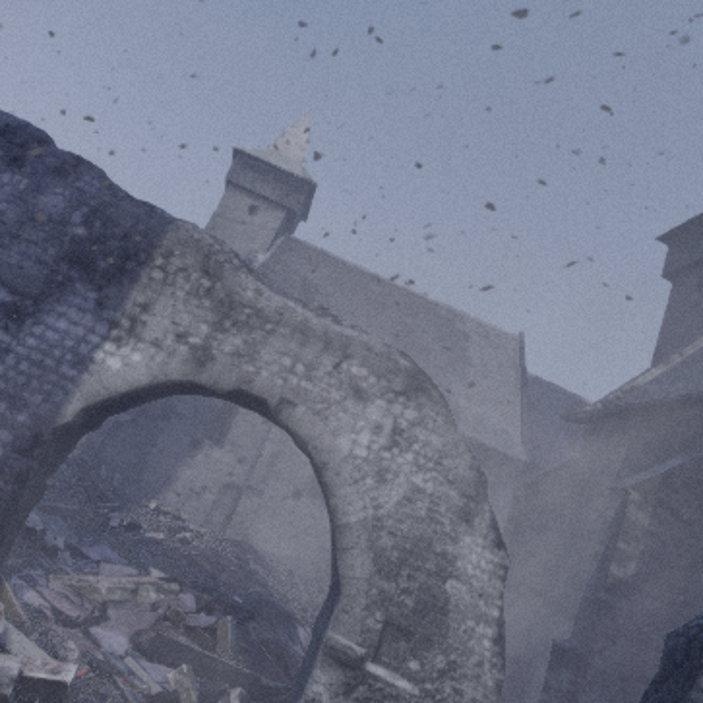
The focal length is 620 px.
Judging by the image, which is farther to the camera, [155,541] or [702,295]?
[702,295]

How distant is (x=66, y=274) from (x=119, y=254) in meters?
0.54

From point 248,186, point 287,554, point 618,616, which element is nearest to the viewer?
point 618,616

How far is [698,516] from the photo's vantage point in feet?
40.1

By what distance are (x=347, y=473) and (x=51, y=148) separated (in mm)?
4561

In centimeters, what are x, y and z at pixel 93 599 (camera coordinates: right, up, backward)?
(-347, -320, -859)

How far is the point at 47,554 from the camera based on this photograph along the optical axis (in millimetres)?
9421

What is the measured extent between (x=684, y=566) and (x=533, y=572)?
4795 millimetres

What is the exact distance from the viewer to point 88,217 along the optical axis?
5980 mm

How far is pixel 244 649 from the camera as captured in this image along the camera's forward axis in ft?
27.6

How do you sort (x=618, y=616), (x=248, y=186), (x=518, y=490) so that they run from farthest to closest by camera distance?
(x=248, y=186), (x=518, y=490), (x=618, y=616)

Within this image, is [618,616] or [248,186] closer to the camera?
[618,616]

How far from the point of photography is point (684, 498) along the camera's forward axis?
12333 mm

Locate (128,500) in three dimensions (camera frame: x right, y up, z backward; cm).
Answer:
(-590, -376, -1657)

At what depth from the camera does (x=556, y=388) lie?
30348 mm

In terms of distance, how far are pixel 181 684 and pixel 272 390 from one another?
361 cm

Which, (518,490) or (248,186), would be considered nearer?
(518,490)

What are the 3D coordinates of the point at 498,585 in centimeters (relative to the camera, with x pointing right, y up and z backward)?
(116, -184, -559)

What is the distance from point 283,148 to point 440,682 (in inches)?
1105

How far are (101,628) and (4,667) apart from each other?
12.0ft

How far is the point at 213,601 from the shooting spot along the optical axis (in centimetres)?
928

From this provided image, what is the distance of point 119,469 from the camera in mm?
22212

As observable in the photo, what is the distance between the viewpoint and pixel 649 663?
11690 millimetres
